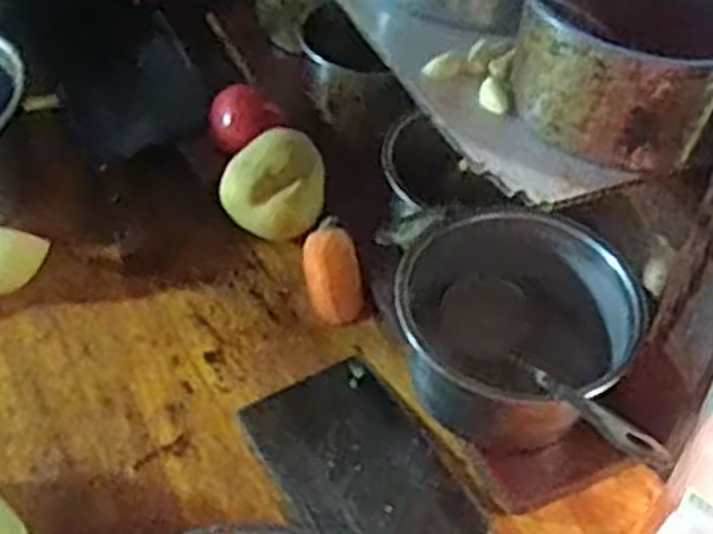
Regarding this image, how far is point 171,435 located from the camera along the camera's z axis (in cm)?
64.5

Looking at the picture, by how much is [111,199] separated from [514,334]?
1.092 ft

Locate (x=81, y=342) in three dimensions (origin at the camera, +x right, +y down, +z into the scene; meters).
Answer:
(-0.199, 0.054, 0.692)

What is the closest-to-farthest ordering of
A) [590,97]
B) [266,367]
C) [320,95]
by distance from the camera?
[590,97], [266,367], [320,95]

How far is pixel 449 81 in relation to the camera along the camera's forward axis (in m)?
0.54

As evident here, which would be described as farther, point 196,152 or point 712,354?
point 196,152

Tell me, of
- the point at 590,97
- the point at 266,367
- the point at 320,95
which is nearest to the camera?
the point at 590,97

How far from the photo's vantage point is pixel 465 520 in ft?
1.99

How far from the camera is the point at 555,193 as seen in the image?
1.606 feet

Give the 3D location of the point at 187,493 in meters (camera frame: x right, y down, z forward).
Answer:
(-0.108, 0.145, 0.613)

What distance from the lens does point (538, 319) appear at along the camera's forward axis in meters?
0.66

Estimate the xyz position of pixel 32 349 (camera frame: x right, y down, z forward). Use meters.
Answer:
(-0.231, 0.059, 0.683)

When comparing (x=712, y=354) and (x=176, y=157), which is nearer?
(x=712, y=354)

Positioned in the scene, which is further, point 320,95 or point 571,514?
point 320,95

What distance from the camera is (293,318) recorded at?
2.337 feet

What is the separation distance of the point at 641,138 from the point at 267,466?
31.7 centimetres

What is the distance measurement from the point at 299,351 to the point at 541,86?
28.7cm

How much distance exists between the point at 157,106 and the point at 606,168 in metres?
0.44

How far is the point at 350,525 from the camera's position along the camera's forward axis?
23.72 inches

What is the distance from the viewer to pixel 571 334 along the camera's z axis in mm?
655

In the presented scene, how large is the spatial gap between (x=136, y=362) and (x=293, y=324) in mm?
116

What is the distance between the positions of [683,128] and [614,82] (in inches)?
1.92

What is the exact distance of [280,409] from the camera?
2.160 feet
